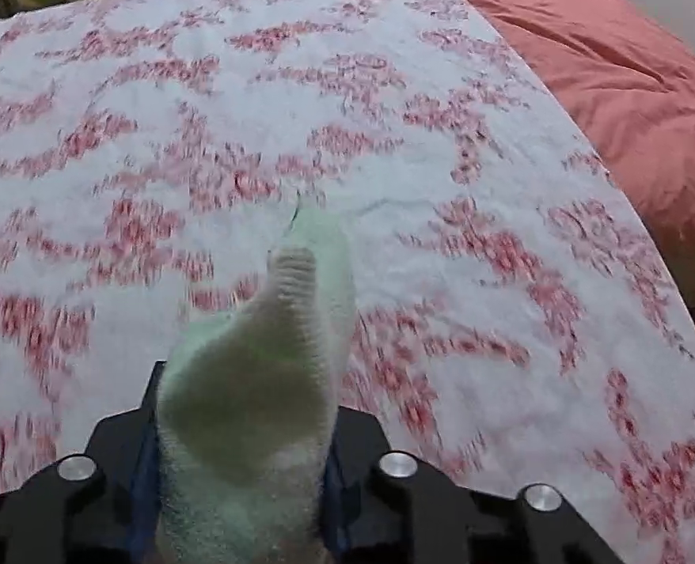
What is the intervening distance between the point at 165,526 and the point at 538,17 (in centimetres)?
114.7

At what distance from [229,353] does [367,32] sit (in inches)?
9.19

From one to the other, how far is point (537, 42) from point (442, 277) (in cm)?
89.2

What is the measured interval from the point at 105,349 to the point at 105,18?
0.244 m

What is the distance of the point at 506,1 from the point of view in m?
0.960

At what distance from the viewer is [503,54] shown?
0.252 meters

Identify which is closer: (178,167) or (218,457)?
(218,457)

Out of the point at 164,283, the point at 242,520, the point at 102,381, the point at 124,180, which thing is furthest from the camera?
the point at 124,180

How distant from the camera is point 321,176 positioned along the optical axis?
0.580 feet

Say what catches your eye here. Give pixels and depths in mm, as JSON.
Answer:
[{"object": "pale green sock", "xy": [260, 397], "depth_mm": 79}, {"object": "coral duvet", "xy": [518, 1], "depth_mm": 962}]

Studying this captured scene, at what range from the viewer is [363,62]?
0.230 metres

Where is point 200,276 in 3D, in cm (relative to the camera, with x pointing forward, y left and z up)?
(14.6, 4.5, 0.2)

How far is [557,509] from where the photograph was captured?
0.069m

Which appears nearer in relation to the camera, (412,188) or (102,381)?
(102,381)

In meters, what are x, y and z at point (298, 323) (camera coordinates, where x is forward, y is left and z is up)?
(0.075, 0.008, -0.006)

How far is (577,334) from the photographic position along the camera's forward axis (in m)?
0.146

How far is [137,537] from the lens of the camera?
0.063m

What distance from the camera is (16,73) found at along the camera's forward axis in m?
0.216
